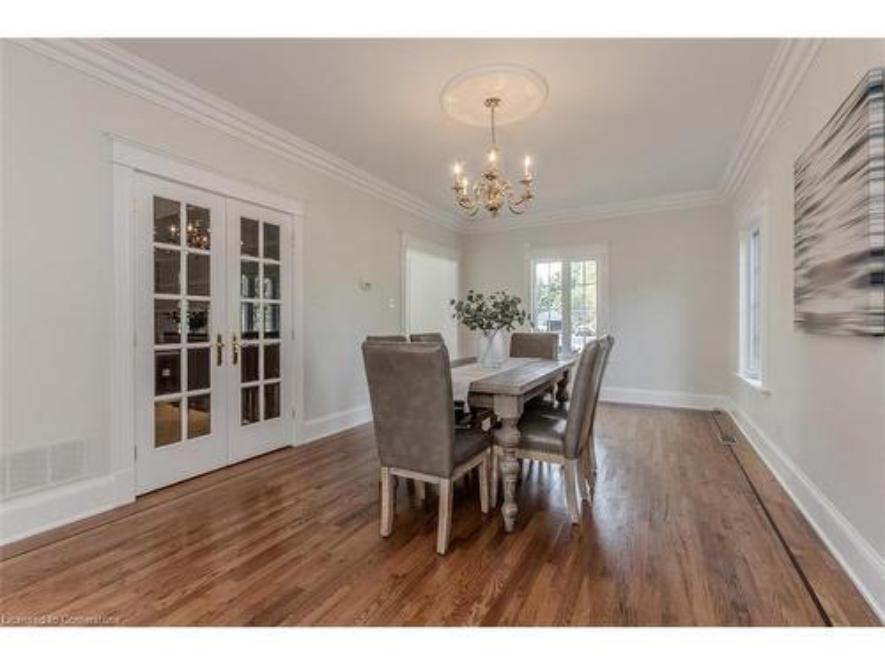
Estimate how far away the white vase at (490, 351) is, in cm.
314.1
